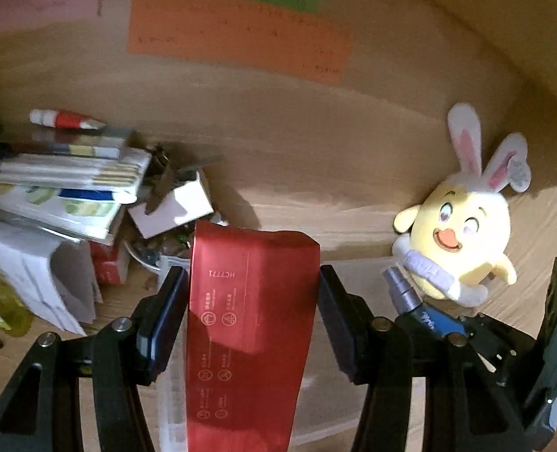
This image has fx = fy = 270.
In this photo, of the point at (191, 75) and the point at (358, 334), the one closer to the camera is the point at (358, 334).
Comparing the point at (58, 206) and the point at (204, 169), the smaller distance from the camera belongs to the point at (58, 206).
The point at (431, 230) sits 334 millimetres from the camera.
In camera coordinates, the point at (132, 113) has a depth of 215 millimetres.
